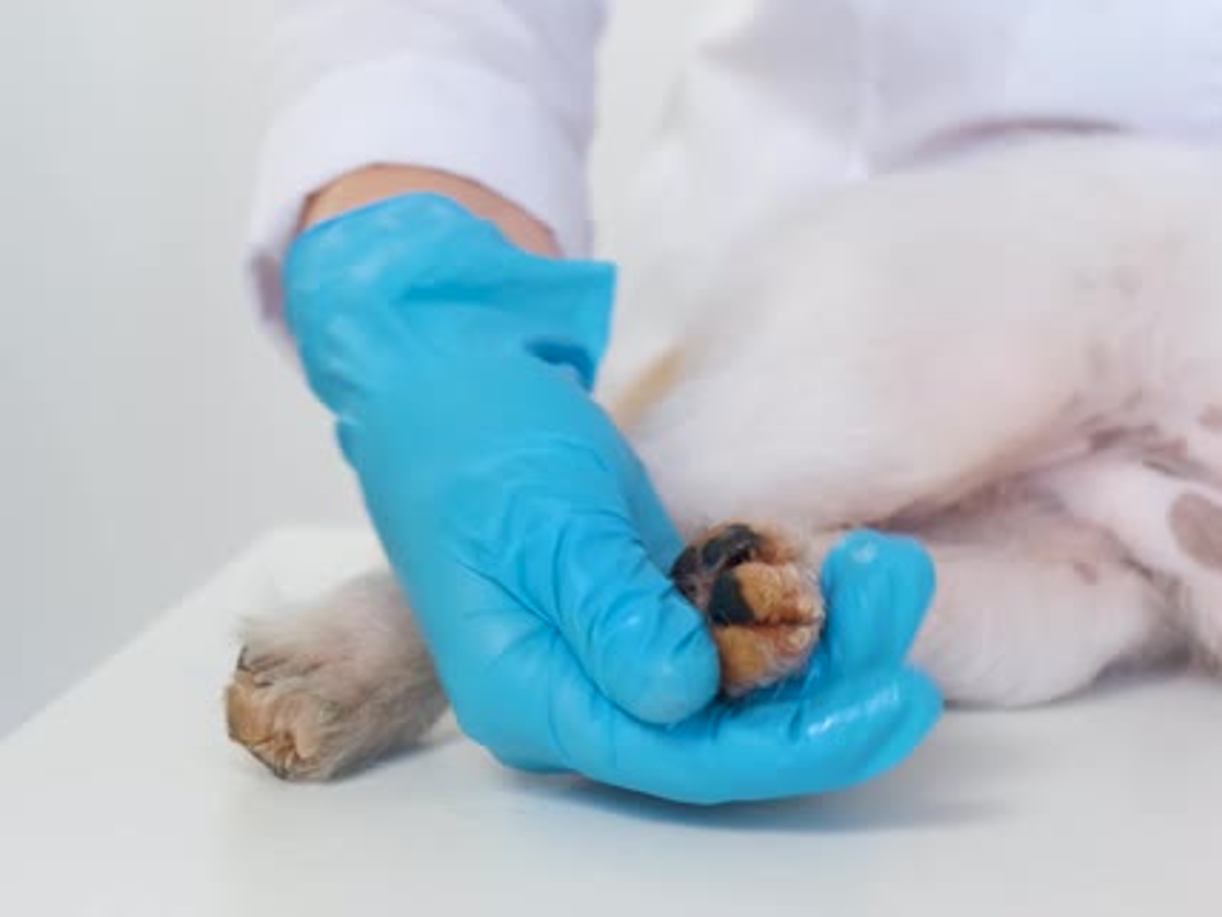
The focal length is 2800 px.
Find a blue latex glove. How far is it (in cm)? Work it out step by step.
Location: (569, 527)
Endpoints: (301, 235), (815, 789)
Span in pixels = sqrt((815 - 301)^2 + (789 - 235)^2) = 756 px
Real span ≈ 18.5 cm
Distance from the camera = focal length * real span / span in pixels = 2800 * 18.5 / 756 = 68.5 cm
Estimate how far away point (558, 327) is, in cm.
77.6
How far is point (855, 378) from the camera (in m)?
0.766
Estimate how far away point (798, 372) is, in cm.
77.1
